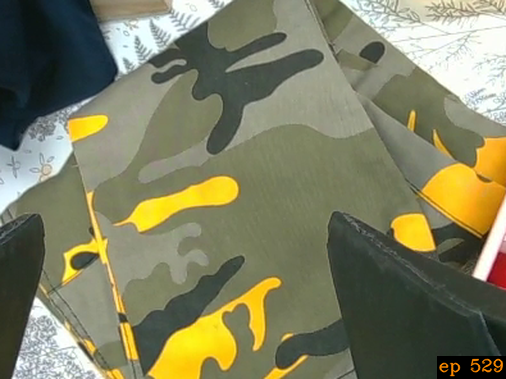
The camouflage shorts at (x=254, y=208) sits 16.0 centimeters from the gripper's fingertips.
